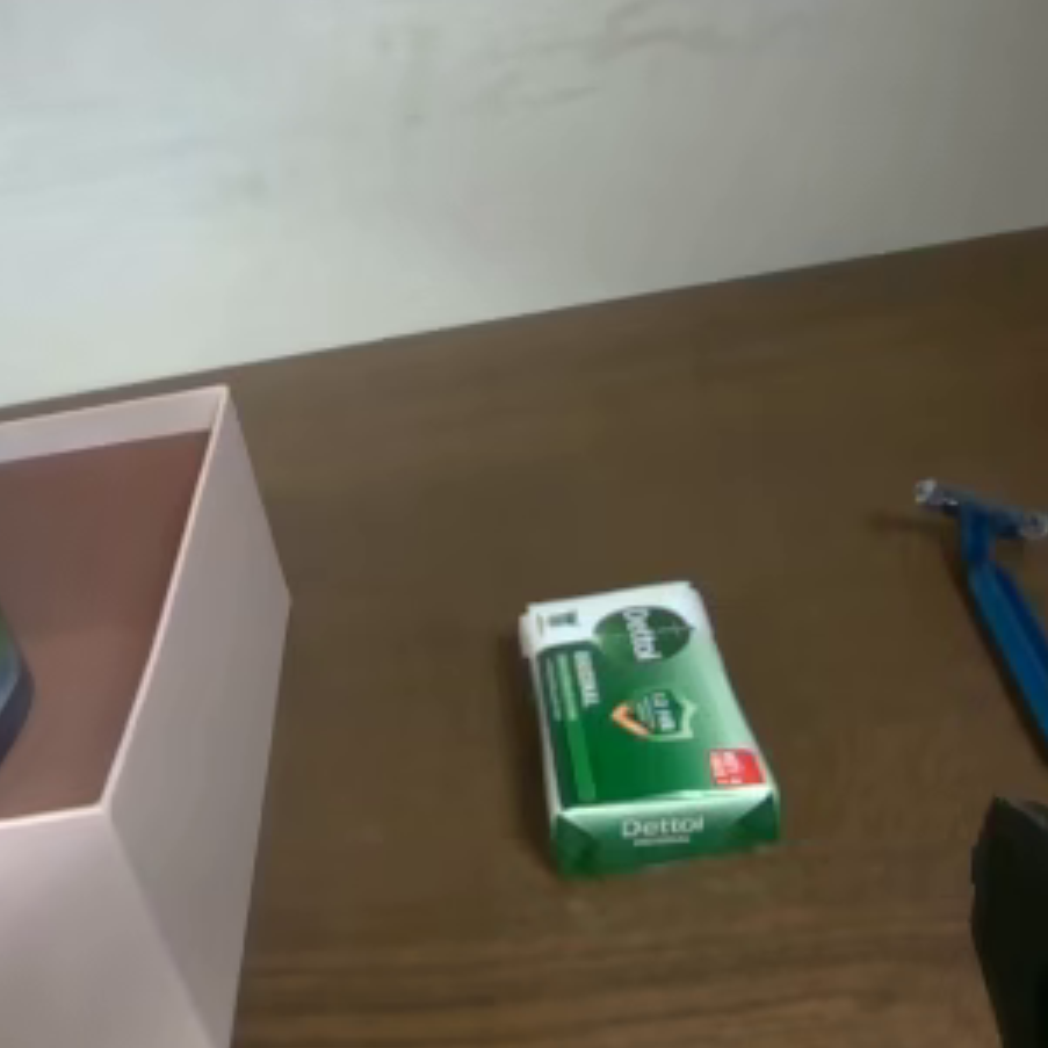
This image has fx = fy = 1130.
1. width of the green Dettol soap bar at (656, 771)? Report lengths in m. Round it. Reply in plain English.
The green Dettol soap bar at (656, 771) measures 0.05 meters across.
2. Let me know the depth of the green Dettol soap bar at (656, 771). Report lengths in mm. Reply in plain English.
Along the camera's viewing axis, the green Dettol soap bar at (656, 771) is 289 millimeters out.
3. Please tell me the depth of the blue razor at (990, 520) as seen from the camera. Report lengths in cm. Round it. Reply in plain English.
The z-distance from the camera to the blue razor at (990, 520) is 37 centimeters.
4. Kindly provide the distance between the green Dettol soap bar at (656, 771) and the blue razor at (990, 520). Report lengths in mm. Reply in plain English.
The green Dettol soap bar at (656, 771) and the blue razor at (990, 520) sit about 170 millimeters from each other.
